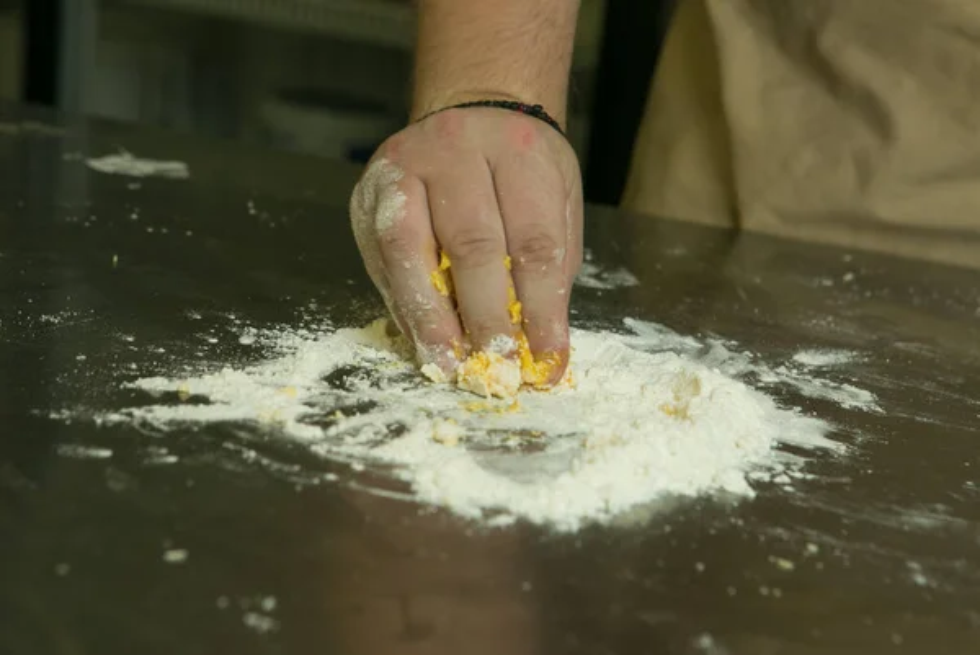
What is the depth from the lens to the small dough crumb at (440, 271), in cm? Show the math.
Opposite edges: (442, 251), (445, 296)
Physical size parallel to the image plane ≈ 2.7 cm
Apparent size = √((445 − 442)² + (296 − 251)²) = 45 px
Focal length ≈ 1140 px
Depth = focal length × physical size / apparent size = 1140 × 2.7 / 45 = 68.4 cm
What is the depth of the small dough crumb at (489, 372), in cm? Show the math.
Opposite edges: (456, 375), (521, 375)
Physical size parallel to the image plane ≈ 3.7 cm
Apparent size = 521 − 456 = 65 px
Depth = focal length × physical size / apparent size = 1140 × 3.7 / 65 = 64.9 cm
